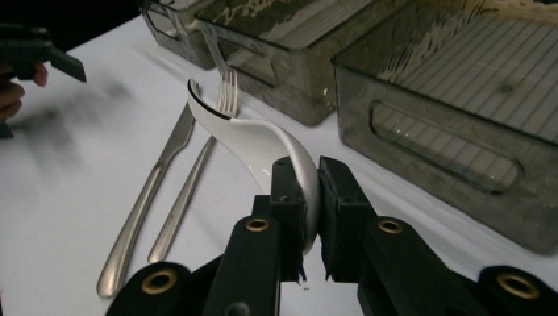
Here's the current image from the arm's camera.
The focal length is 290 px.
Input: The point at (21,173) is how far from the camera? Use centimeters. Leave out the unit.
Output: 30.7
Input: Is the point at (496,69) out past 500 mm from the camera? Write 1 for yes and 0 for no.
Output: 0
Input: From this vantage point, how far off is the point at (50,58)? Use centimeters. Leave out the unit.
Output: 30.5
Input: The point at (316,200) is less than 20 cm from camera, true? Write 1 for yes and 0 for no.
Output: 1
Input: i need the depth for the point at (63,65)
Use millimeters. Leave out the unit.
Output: 306
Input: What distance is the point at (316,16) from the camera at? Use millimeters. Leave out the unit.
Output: 387
